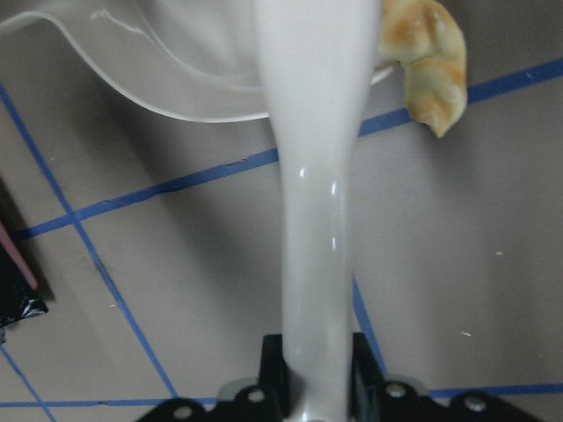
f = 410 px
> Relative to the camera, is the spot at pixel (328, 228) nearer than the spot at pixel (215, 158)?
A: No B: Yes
B: Yes
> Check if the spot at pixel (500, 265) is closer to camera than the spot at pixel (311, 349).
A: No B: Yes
A: No
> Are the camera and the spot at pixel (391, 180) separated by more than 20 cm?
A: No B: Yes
B: Yes
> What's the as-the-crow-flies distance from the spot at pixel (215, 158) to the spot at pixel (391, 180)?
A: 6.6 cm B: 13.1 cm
B: 13.1 cm
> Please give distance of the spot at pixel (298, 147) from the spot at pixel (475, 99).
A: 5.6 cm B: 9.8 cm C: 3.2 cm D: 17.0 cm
D: 17.0 cm
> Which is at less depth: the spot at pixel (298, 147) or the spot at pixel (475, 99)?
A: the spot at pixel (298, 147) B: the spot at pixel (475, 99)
A: the spot at pixel (298, 147)
